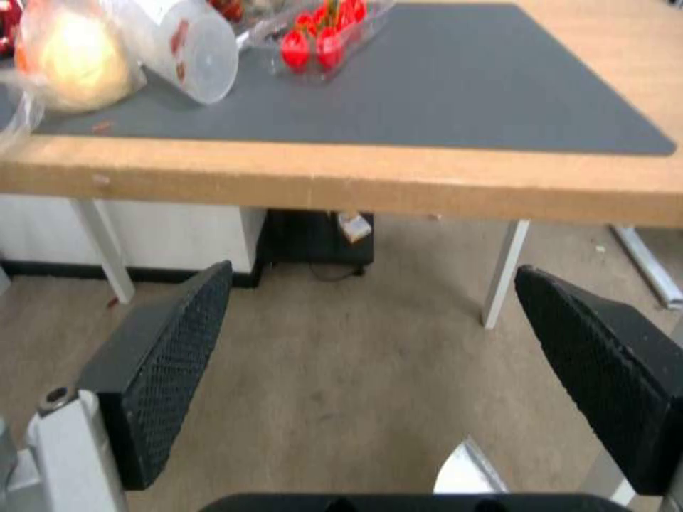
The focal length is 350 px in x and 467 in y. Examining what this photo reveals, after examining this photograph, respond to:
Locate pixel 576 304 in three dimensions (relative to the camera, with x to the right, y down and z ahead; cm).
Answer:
(6.3, 0.9, 9.1)

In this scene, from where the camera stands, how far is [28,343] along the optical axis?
1.066 meters

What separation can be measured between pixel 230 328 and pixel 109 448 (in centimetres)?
108.3

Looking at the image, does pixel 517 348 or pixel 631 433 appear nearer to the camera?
pixel 631 433

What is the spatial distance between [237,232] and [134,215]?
0.326 m

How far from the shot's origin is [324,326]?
3.583 feet

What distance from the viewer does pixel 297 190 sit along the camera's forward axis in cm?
22.7

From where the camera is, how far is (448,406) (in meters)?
0.924

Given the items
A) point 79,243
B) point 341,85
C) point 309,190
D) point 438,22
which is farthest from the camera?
point 79,243

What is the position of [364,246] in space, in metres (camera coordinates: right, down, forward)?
(0.085, -0.036, 1.216)

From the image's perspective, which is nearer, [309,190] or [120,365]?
[120,365]

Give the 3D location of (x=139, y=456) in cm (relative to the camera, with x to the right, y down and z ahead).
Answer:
(-4.0, 2.9, 6.8)

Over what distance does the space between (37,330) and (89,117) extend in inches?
44.85

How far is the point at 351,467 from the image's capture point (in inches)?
32.74

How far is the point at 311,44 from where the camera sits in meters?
0.318

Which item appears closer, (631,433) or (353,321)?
(631,433)

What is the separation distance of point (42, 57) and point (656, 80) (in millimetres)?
515

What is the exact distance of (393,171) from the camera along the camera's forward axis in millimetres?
220

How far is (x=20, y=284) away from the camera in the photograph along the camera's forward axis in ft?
3.992

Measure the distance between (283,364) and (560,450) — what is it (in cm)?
73.9

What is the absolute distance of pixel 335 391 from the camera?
958mm

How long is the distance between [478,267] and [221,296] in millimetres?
1267

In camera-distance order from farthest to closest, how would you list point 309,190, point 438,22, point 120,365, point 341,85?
point 438,22 → point 341,85 → point 309,190 → point 120,365
